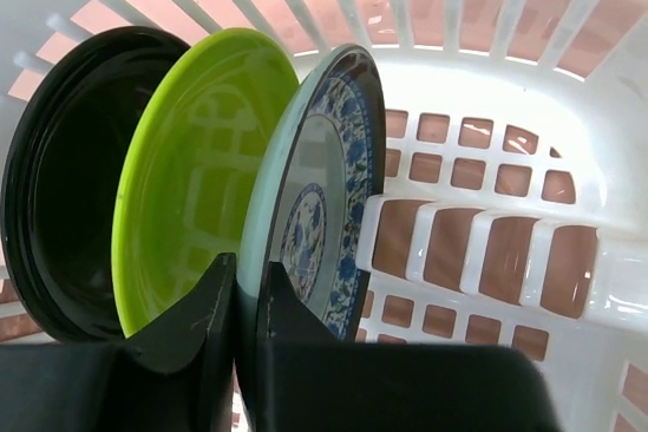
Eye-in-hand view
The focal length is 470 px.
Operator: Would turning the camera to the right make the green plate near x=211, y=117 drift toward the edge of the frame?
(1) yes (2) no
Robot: 1
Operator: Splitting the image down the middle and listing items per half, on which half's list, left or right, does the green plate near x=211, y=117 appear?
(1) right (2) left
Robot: 2
